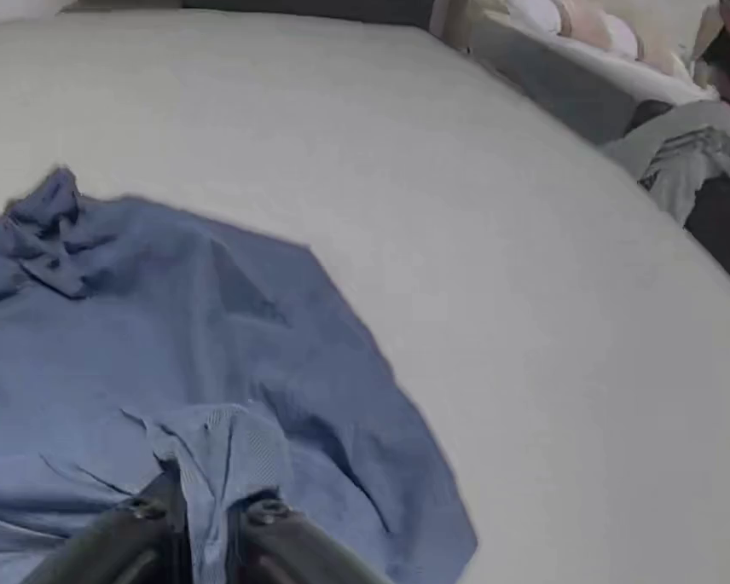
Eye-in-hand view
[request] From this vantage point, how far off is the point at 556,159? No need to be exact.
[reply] 0.58 m
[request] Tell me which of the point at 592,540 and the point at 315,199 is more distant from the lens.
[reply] the point at 315,199
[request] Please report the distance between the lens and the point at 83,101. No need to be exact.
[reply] 0.44 m
